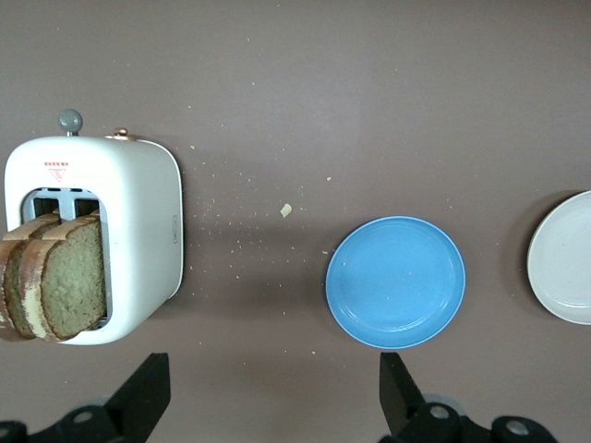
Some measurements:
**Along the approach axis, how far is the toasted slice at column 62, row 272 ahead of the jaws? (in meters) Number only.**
0.158

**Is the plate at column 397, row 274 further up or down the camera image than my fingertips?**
up

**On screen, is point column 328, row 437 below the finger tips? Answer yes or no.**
yes

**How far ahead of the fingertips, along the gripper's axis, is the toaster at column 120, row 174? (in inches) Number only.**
7.9

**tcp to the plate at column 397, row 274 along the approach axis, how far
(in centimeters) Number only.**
36.0

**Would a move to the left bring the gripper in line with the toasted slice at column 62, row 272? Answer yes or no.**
yes

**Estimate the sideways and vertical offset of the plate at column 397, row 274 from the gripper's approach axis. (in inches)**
right: 6.1, then down: 1.6

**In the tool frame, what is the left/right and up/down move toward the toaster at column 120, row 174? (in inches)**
left: 6.6, then up: 3.8

